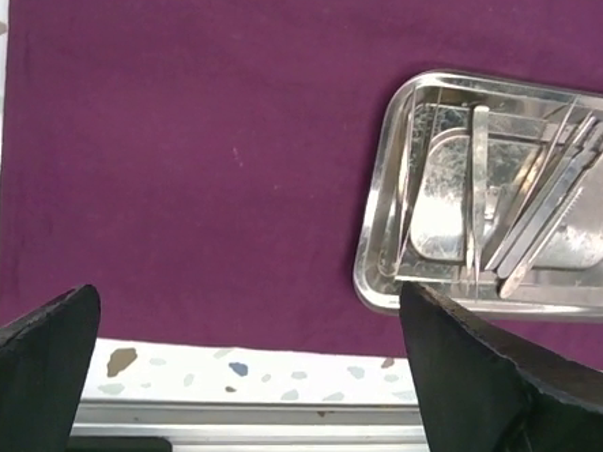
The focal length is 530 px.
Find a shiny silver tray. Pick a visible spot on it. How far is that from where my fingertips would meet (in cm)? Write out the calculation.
Where the fingertips would meet: at (250, 289), depth ≈ 14.8 cm
Shiny silver tray: at (595, 271), depth ≈ 39.6 cm
Forward = object depth - fingertip depth = 39.6 - 14.8 = 24.8 cm
Right of the fingertips ≈ 24.6 cm
Down from the fingertips ≈ 2.8 cm
Total distance = √(forward² + right² + down²) = √(24.8² + 24.6² + 2.8²) = 35.0 cm
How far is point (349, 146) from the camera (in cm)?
33.0
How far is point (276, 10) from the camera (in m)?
0.30
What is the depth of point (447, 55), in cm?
32.3
